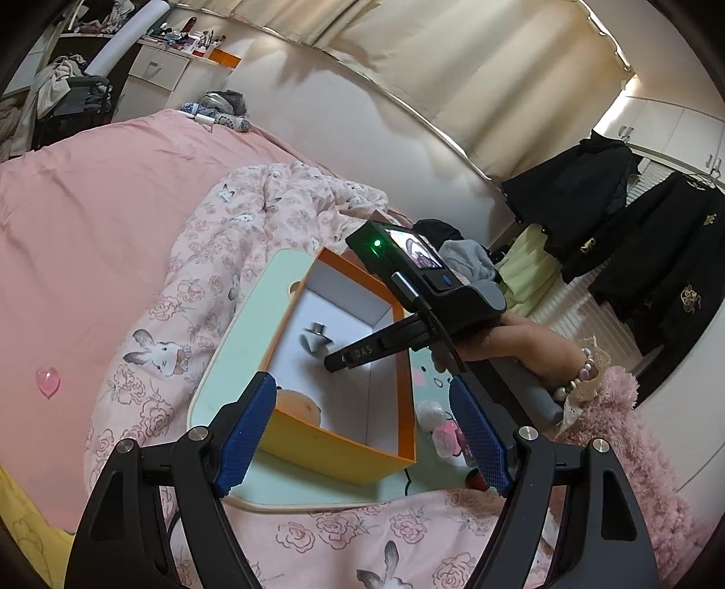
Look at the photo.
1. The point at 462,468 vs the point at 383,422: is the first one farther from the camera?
Yep
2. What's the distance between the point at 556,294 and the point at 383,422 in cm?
I get 114.0 cm.
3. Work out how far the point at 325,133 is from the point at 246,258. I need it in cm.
Around 110.2 cm, point to point.
